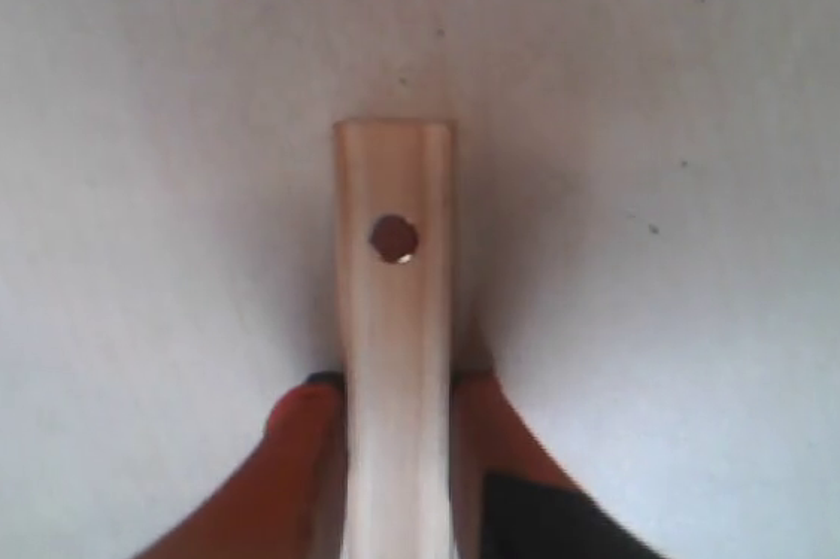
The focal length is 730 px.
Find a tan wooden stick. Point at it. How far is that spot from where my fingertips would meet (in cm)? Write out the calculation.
Where the fingertips would meet: at (404, 427), depth ≈ 12.0 cm
Tan wooden stick: at (394, 164), depth ≈ 10.9 cm
Forward = object depth − fingertip depth = 10.9 − 12.0 = -1.1 cm
Right of the fingertips ≈ -0.2 cm
Down from the fingertips ≈ -4.2 cm
Total distance = √(forward² + right² + down²) = √((-1.1)² + (-0.2)² + (-4.2)²) = 4.3 cm
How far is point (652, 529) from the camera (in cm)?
12.9
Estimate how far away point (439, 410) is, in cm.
10.1
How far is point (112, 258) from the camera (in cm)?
13.0
